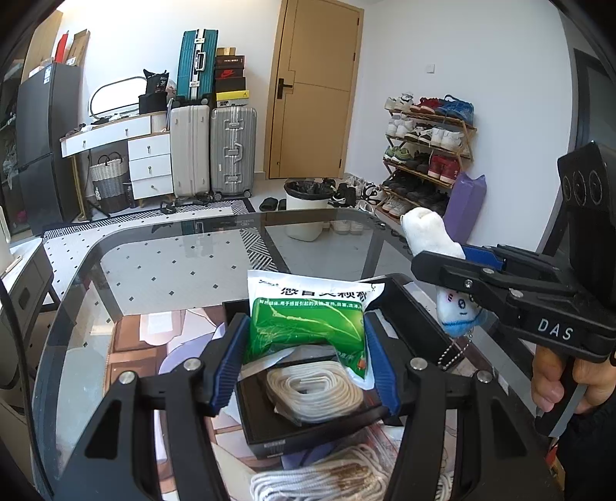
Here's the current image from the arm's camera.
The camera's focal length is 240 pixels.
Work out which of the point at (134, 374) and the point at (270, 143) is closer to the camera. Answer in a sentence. The point at (134, 374) sits closer.
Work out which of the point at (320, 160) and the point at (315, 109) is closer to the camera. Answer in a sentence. The point at (315, 109) sits closer.
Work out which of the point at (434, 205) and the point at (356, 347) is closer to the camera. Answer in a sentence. The point at (356, 347) sits closer.
